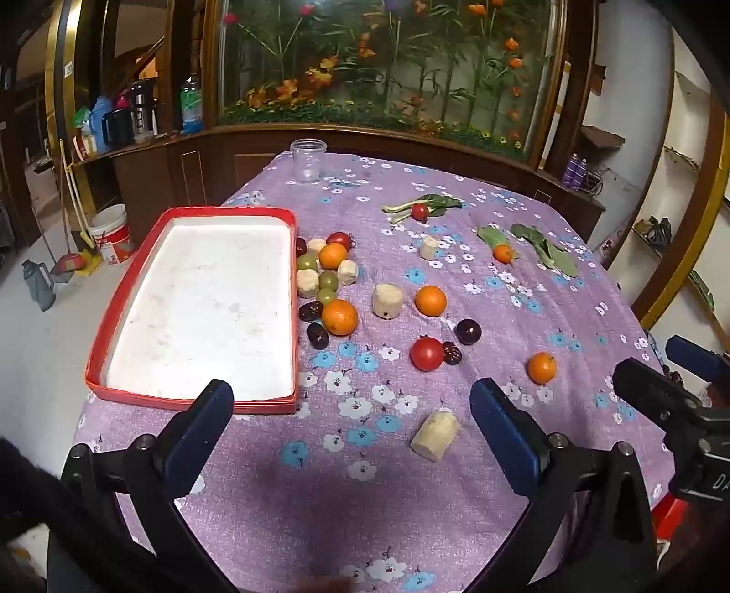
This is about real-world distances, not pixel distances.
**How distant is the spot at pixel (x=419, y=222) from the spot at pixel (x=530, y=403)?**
0.356 meters

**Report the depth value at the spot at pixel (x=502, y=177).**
1.316 meters

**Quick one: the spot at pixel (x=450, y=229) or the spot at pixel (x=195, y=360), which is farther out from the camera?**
The spot at pixel (x=450, y=229)

